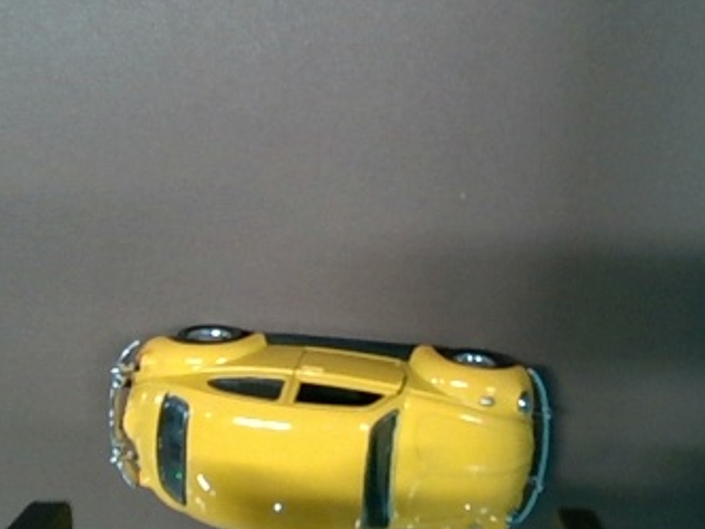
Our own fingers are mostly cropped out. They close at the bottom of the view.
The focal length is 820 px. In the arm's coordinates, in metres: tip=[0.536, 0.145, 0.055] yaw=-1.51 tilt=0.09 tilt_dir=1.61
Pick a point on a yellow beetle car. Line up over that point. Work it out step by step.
Yellow beetle car: pixel (310, 439)
Spot straight below the gripper: (328, 499)
Gap right in the picture ≈ -0.004 m
Gap up in the picture ≈ 0.013 m
Picture right, in the arm's axes = (cos(yaw), sin(yaw)) = (cos(-1.51), sin(-1.51)) = (0.061, -0.998)
Picture up, in the arm's axes = (-sin(yaw), cos(yaw)) = (0.998, 0.061)
Move = gap right · picture right + gap up · picture up = -0.004 · (0.061, -0.998) + 0.013 · (0.998, 0.061) = (0.013, 0.005) m
Target = tip + move = (0.536, 0.145) + (0.013, 0.005) = (0.549, 0.150) m
Distance to move = √(0.013² + 0.005²) = 0.014 m
Lined up to begin with (within 0.02 m)? 0.014 < 0.02, so yes
